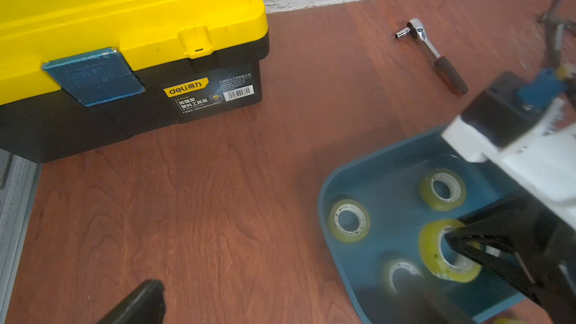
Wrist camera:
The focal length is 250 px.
Query: Quick one: gripper-relative move to the yellow-lidded black toolbox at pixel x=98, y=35, all three components? (Unit: millimetres)
Result: 171 to the left, 64 up, 185 forward
